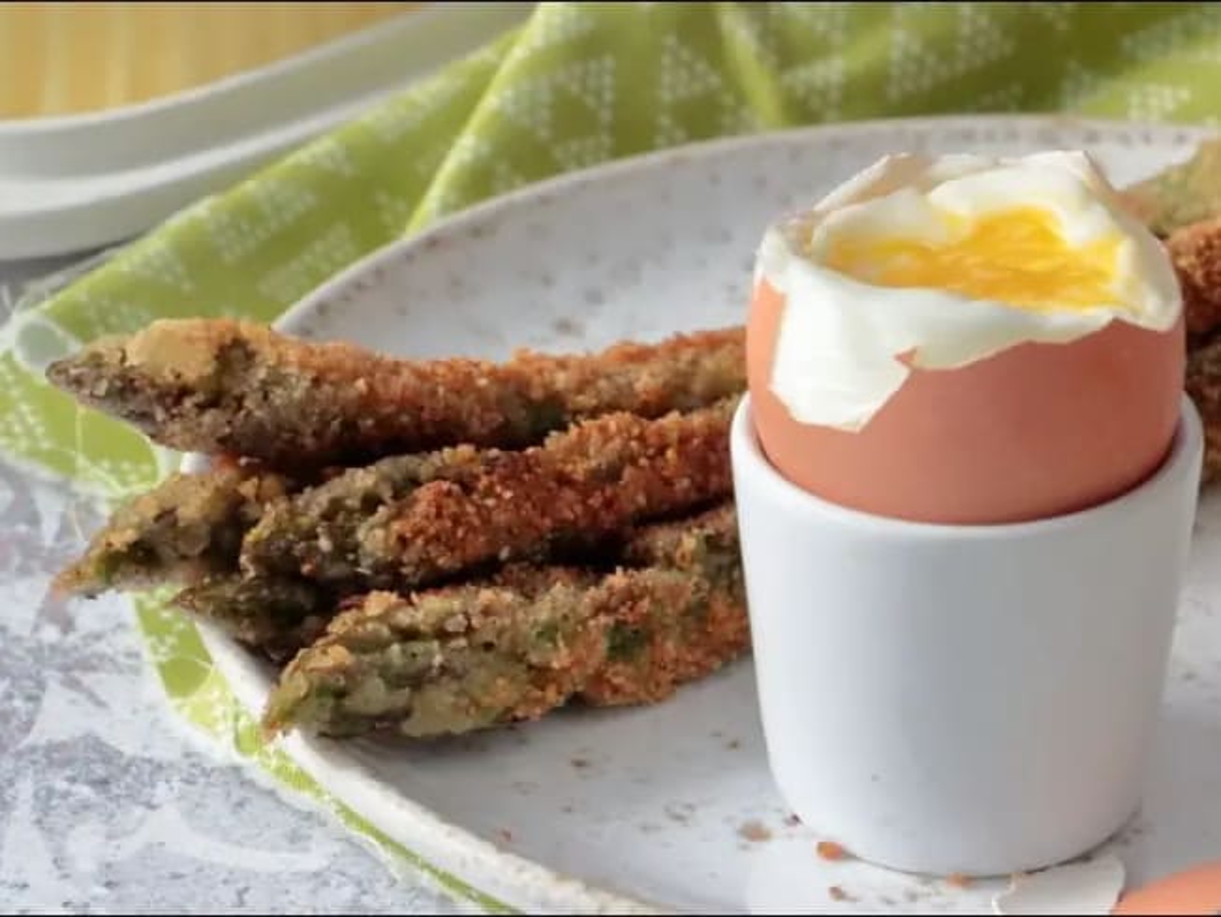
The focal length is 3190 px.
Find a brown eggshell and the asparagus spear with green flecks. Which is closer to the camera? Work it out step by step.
Brown eggshell: at (987, 427), depth ≈ 31.6 cm
Asparagus spear with green flecks: at (374, 388), depth ≈ 37.4 cm
Compare the depths: 31.6 < 37.4
Closer to the camera: brown eggshell
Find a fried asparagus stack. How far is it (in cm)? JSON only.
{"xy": [432, 517], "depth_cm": 36.0}
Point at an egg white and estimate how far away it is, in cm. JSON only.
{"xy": [940, 322], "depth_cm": 31.4}
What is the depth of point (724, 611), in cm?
37.3
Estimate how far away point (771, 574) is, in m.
0.34
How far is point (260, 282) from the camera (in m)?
0.50
